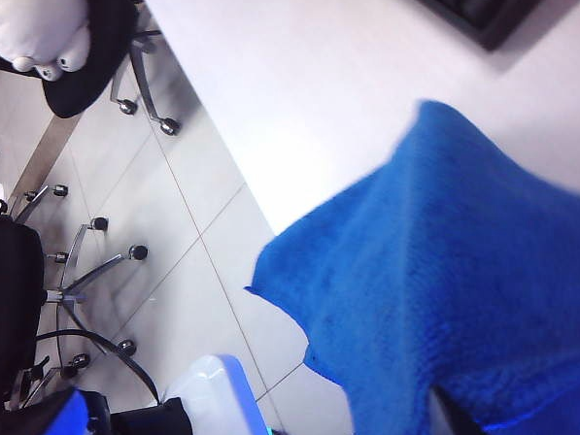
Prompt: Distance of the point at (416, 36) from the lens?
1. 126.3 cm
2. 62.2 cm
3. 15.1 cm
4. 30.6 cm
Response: 4

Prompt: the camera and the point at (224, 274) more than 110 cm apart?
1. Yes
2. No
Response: 1

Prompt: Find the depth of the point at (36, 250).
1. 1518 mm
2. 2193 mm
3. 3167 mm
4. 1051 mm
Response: 1

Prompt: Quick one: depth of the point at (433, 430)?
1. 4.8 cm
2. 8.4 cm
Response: 2

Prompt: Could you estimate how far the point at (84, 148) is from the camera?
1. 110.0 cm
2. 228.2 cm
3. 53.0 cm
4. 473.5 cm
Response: 2

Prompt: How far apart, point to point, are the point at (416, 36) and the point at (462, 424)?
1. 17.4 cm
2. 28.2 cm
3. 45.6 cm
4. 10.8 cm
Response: 2

